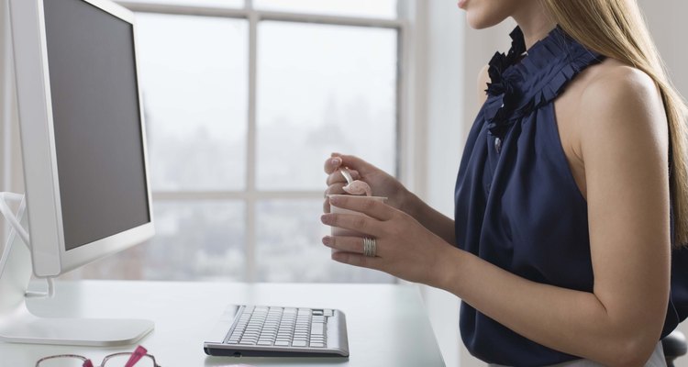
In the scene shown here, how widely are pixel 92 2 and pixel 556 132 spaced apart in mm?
742

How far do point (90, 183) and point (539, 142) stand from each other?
0.68m

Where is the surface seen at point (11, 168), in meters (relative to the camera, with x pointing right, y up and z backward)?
(-1.04, 0.05, -2.20)

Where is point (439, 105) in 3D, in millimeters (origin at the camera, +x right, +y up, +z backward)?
(322, 264, -2352)

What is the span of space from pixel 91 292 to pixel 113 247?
0.43 metres

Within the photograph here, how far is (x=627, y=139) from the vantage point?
3.05 feet

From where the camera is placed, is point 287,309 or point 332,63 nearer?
point 287,309

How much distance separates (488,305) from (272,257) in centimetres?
161

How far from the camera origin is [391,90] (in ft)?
8.56

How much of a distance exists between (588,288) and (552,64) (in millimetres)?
357

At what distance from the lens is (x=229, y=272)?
8.27ft

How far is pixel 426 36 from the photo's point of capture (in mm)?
2510

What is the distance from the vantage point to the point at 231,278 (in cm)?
253

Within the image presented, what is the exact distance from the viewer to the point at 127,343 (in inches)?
40.2

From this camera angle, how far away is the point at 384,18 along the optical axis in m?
2.54

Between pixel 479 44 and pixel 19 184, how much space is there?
1503 mm

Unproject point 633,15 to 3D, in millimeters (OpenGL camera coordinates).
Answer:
(455, 265, -1101)

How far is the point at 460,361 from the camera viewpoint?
214 centimetres

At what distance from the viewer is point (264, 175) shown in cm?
251

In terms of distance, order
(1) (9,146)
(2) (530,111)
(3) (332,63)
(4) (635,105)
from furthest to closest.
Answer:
(3) (332,63) > (1) (9,146) > (2) (530,111) > (4) (635,105)

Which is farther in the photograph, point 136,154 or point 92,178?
point 136,154

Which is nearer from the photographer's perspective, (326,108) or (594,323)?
(594,323)

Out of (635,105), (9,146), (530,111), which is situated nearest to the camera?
(635,105)
